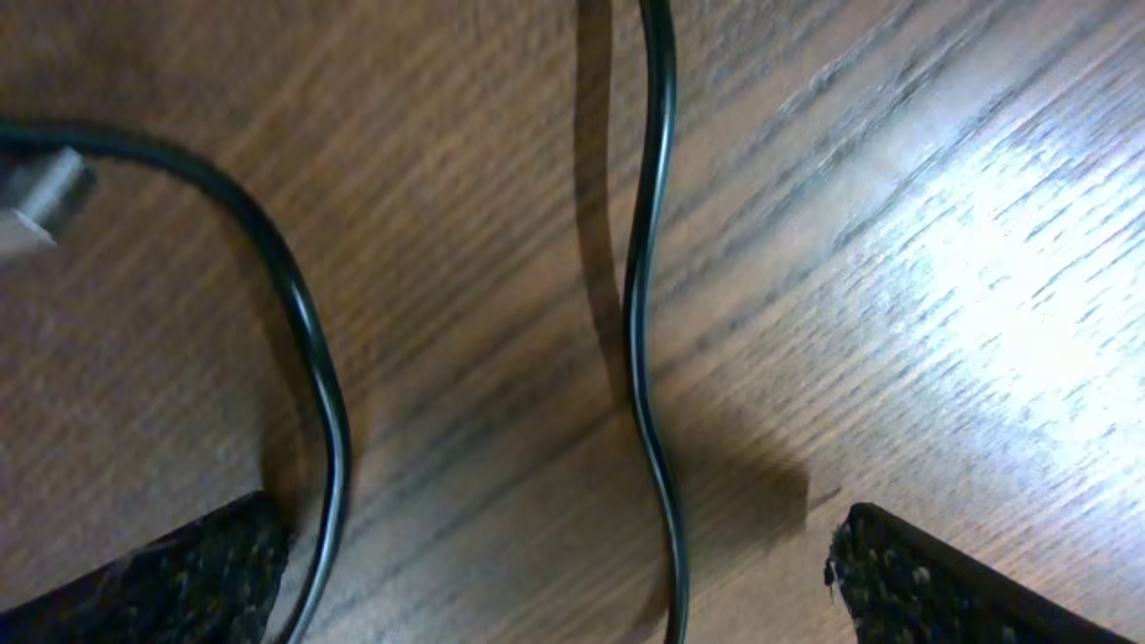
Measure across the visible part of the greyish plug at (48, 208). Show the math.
True size ≈ 1.3 cm
Endpoints: (48, 152), (48, 245)
Size in the image = 245 − 152 = 93 px
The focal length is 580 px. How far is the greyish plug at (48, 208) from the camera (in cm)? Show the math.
Distance from the camera = focal length × true size ÷ size in the image = 580 × 1.3 ÷ 93 = 8.1 cm
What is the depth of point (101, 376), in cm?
8.9
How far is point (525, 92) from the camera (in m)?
0.079
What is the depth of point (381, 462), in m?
0.097
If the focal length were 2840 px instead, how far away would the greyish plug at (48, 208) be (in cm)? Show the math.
Distance from the camera = focal length × true size ÷ size in the image = 2840 × 1.3 ÷ 93 = 39.7 cm
